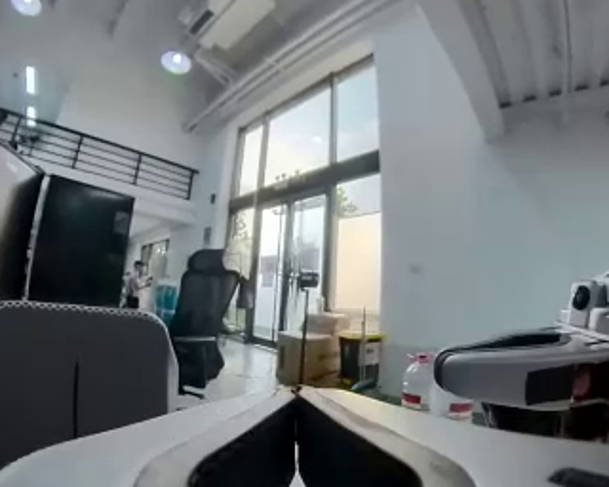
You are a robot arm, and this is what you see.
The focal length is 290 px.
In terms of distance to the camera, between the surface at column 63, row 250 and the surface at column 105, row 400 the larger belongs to the surface at column 63, row 250.
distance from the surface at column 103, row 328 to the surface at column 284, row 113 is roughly 508 cm
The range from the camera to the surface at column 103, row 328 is 37 cm.
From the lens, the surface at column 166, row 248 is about 603 cm away.
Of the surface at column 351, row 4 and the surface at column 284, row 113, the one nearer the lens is the surface at column 351, row 4.
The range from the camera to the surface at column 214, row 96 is 570 cm.
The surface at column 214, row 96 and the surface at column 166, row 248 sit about 356 cm from each other.
